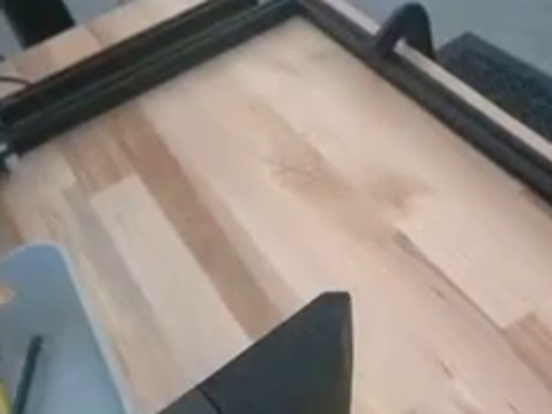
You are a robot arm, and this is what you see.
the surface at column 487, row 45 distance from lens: 1125 mm.
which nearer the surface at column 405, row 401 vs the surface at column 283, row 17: The surface at column 405, row 401.
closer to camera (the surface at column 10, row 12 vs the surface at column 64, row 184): The surface at column 64, row 184.
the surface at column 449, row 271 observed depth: 513 mm.
